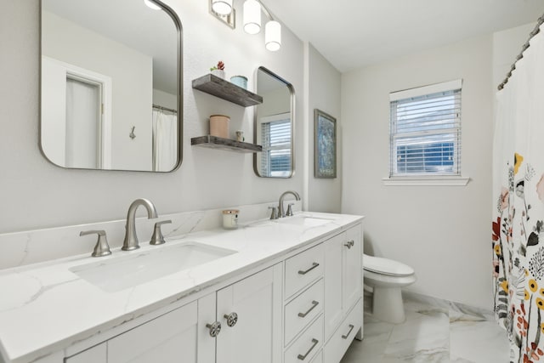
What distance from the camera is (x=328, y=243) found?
52.9 inches

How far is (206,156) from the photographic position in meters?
1.40

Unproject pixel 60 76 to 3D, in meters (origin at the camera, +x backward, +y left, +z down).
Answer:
(-0.88, 0.74, -0.36)

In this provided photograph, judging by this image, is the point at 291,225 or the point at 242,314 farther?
the point at 291,225

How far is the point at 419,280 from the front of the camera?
7.98 feet

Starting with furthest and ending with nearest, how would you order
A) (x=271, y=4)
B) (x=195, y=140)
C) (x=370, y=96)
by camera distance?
(x=370, y=96) > (x=271, y=4) > (x=195, y=140)

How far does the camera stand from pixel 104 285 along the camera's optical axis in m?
0.81

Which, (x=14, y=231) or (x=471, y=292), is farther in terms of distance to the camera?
(x=471, y=292)

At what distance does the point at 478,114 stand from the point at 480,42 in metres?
0.61

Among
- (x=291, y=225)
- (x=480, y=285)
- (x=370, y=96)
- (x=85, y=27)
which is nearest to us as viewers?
(x=85, y=27)

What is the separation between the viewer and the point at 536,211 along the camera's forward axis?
101cm

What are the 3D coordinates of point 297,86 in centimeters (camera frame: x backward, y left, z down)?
(-220, -22, -83)

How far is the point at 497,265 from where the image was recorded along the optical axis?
6.00 feet

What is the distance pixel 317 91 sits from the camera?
244 centimetres

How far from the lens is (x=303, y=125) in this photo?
7.48 feet

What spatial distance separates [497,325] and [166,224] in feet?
8.39

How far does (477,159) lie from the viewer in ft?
7.18

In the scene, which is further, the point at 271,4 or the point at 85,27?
the point at 271,4

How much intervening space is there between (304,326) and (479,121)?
2.27 m

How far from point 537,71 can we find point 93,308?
173 centimetres

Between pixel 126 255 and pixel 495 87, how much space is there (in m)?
2.85

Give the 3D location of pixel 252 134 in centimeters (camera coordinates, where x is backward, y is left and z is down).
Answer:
(-173, 14, -32)

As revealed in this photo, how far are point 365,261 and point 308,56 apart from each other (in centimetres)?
191
